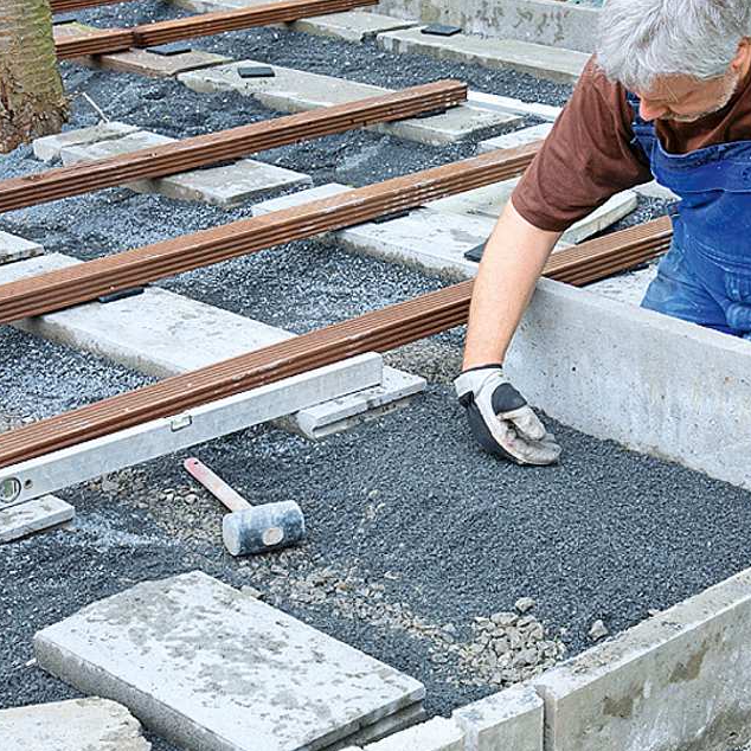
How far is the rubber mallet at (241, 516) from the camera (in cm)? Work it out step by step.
Edge pixels: (185, 469), (305, 522)
Physical size ≈ 29.4 cm
Size in pixels = √((305 - 185)² + (522 - 469)²) = 131 px
Focal length ≈ 1590 px
Distance from the camera = focal length × physical size / size in pixels = 1590 × 29.4 / 131 = 356.8 cm
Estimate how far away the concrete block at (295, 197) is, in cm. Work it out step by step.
Edge pixels: (250, 212), (349, 186)
Physical size ≈ 37.1 cm
Size in pixels = √((349 - 250)² + (212 - 186)²) = 102 px
Distance from the camera = focal length × physical size / size in pixels = 1590 × 37.1 / 102 = 578.3 cm
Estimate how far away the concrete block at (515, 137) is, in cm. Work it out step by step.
Edge pixels: (478, 148), (552, 126)
Physical size ≈ 31.5 cm
Size in pixels = √((552 - 478)² + (148 - 126)²) = 77 px
Distance from the camera = focal length × physical size / size in pixels = 1590 × 31.5 / 77 = 650.5 cm
